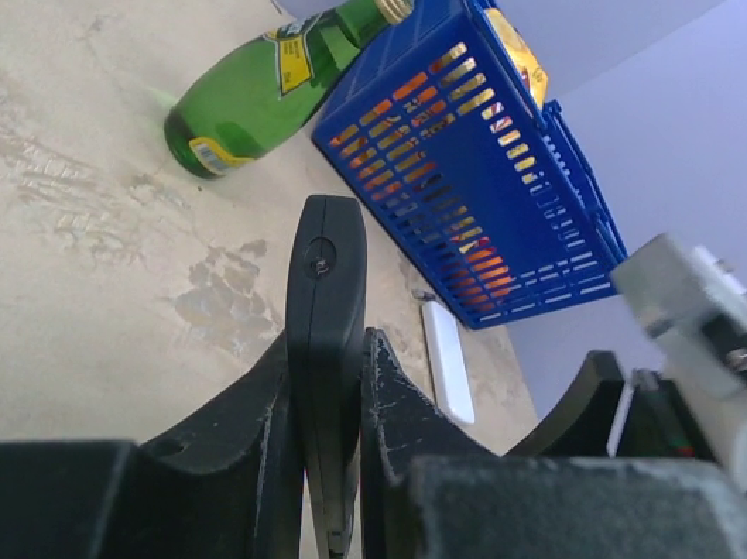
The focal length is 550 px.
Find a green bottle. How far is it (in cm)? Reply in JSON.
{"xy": [263, 92], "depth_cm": 34.3}
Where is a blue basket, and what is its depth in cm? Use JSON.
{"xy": [476, 177], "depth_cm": 55.7}
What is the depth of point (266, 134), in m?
0.362
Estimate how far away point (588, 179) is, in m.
0.802
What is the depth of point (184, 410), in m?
0.299
